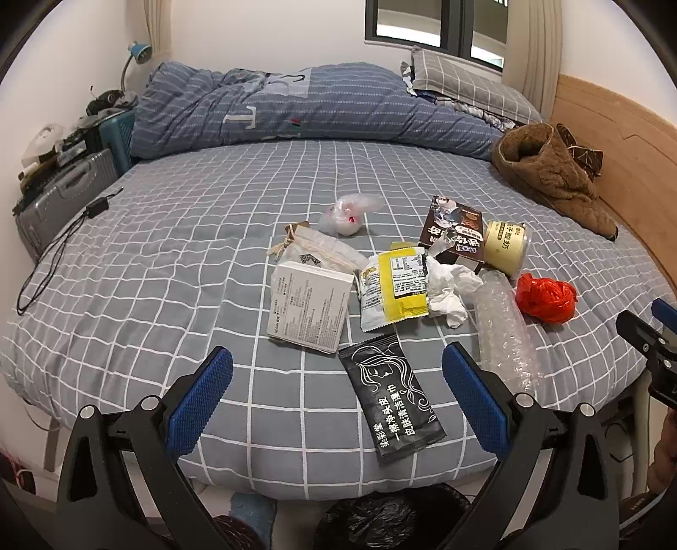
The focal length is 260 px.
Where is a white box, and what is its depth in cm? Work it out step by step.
Pixel: (309, 296)
Edge pixels: (271, 298), (345, 315)
Size in the image = √((345 − 271)² + (315 − 298)²) = 76 px
Actual size ≈ 7.0 cm
Distance from the camera = focal length × actual size / size in the image = 260 × 7.0 / 76 = 23.9 cm
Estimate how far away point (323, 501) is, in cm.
18.1
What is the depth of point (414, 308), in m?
0.247
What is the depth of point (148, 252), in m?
0.349
